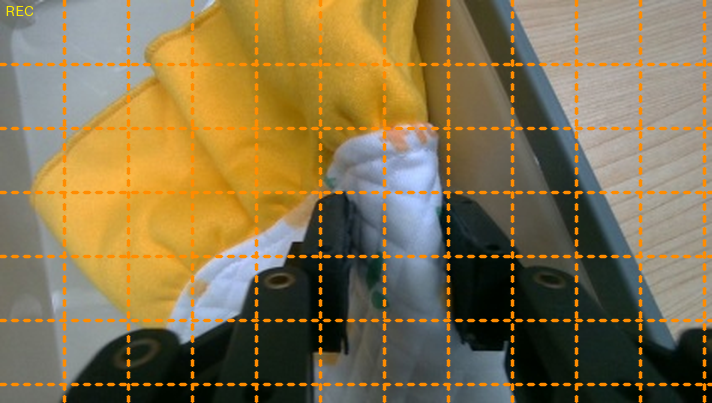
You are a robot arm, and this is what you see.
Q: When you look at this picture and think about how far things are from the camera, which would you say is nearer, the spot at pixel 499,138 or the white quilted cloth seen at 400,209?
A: the white quilted cloth seen at 400,209
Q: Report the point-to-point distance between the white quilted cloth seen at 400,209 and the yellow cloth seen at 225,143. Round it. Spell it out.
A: seven centimetres
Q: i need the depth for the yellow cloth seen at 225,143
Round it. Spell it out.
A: thirteen centimetres
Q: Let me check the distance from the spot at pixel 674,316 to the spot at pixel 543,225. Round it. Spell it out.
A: thirteen centimetres
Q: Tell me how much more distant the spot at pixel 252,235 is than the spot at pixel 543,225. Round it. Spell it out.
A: three centimetres
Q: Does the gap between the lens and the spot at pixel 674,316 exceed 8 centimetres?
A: yes
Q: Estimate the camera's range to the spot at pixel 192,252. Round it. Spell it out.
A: thirteen centimetres
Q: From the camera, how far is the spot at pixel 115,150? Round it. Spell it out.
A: fourteen centimetres
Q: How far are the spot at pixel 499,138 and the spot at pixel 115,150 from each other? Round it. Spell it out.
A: fourteen centimetres
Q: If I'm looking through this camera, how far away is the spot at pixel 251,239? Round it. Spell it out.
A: thirteen centimetres
